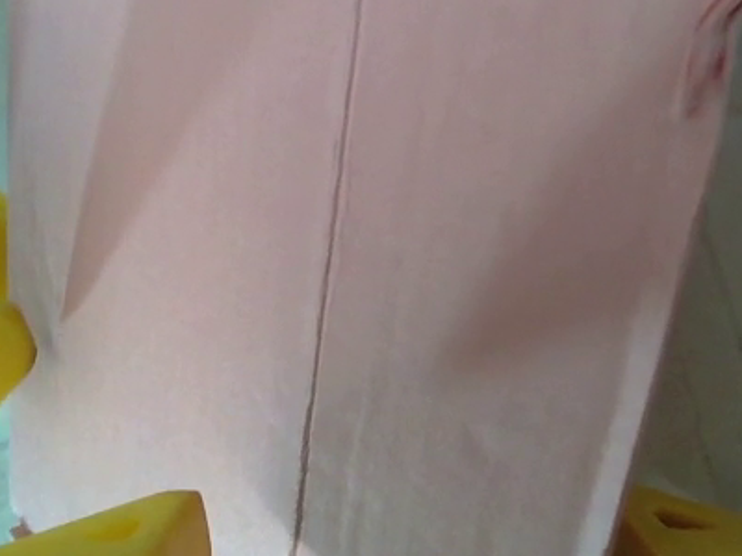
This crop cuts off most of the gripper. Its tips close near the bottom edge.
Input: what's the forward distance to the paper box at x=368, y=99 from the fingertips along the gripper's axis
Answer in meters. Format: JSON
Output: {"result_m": 0.012}
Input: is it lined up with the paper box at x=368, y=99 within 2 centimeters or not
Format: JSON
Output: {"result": false}
